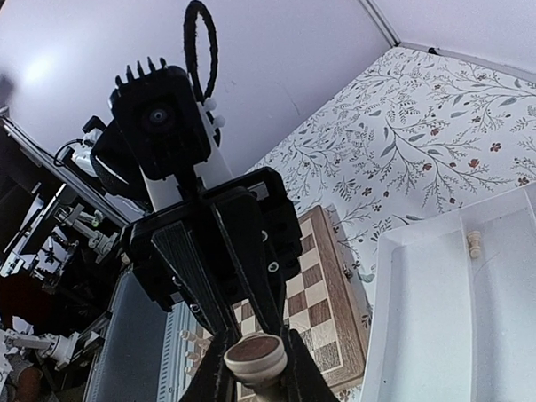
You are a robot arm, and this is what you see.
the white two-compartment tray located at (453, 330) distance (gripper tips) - 25.2 centimeters
